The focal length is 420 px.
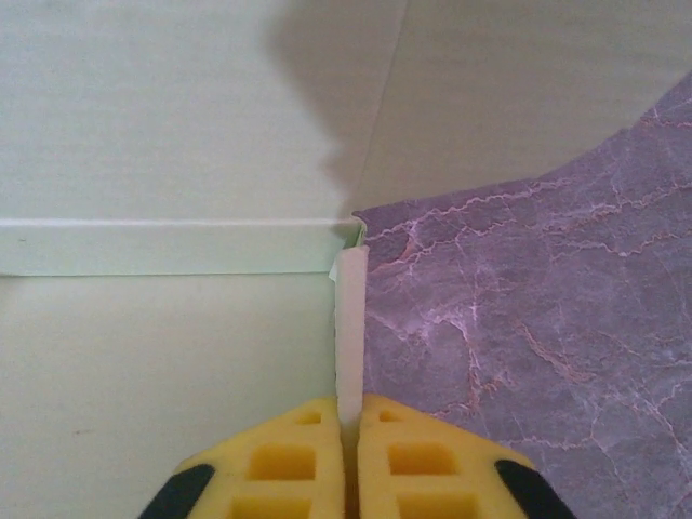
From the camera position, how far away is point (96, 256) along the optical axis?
0.366ft

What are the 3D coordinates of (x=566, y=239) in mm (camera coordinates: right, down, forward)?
(74, -6, 144)

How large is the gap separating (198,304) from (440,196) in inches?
3.27

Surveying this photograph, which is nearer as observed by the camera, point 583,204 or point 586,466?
point 586,466

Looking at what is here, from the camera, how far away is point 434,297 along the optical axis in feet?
0.432

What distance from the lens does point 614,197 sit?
0.495 feet

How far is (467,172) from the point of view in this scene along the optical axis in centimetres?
13.8

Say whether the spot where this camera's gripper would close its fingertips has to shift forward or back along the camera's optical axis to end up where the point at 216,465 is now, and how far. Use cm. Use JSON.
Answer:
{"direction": "back", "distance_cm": 2.9}

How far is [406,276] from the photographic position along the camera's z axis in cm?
13.2

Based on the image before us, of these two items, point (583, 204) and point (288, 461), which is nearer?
point (288, 461)

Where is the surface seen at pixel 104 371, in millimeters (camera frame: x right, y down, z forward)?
(-68, 32, 115)

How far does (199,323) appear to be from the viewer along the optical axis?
0.120 metres

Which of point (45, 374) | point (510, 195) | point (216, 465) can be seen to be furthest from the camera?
point (510, 195)

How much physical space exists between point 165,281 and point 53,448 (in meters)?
0.051

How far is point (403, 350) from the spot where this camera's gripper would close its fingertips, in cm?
3.7

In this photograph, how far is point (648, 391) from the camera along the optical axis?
13.6 centimetres

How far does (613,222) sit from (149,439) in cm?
16.3

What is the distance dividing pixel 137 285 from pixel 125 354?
0.019 metres

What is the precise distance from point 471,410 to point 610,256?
0.240 ft

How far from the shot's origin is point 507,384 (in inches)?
5.09

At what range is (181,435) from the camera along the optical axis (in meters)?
0.113

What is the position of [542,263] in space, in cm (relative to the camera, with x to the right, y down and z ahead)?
(6.4, 0.2, 14.0)

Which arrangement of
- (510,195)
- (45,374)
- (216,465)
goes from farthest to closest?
(510,195) > (45,374) > (216,465)

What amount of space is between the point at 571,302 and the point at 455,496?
0.331 ft

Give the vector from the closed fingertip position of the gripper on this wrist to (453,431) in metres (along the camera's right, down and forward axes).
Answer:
(0.018, -0.005, -0.020)

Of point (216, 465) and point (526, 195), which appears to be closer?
point (216, 465)

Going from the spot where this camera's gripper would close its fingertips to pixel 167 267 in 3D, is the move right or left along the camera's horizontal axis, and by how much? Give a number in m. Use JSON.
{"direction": "left", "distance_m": 0.052}
